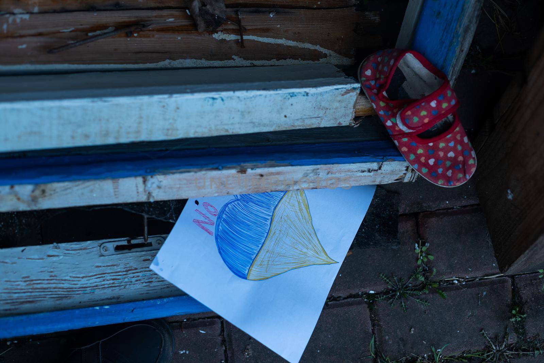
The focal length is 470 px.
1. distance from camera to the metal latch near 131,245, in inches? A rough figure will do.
23 in
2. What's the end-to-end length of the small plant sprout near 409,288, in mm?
95 mm
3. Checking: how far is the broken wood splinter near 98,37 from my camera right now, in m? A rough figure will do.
0.52 m
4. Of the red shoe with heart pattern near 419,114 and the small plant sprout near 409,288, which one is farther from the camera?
The small plant sprout
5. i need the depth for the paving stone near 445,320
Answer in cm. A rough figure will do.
71 cm
